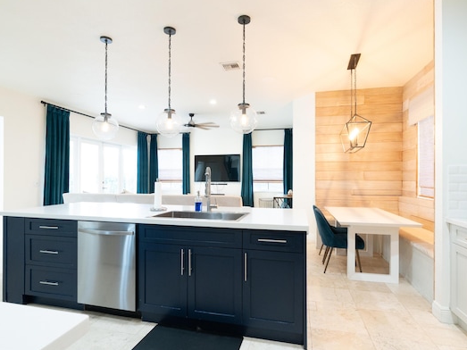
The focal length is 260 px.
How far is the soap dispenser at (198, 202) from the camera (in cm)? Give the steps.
Opposite edges: (198, 190), (198, 211)
True span ≈ 20.5 cm
Span in the image = 211 - 190 = 21 px
Depth = focal length · true span / span in the image = 260 · 20.5 / 21 = 253.8 cm
